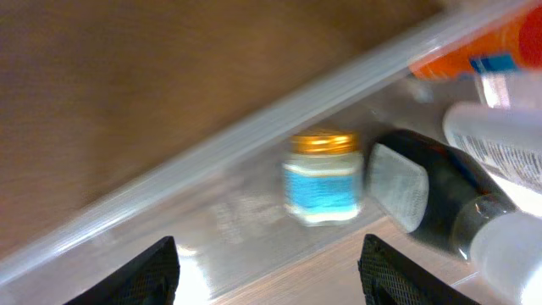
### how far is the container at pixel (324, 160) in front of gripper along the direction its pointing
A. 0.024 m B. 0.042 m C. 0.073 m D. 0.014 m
C. 0.073 m

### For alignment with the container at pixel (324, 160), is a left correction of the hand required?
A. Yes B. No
B. No

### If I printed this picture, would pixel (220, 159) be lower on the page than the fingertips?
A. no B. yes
A. no

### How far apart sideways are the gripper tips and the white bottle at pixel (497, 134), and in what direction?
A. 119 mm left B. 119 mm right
B. 119 mm right

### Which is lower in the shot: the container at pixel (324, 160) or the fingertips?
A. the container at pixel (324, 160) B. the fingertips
B. the fingertips

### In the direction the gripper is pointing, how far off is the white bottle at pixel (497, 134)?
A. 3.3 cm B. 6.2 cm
B. 6.2 cm

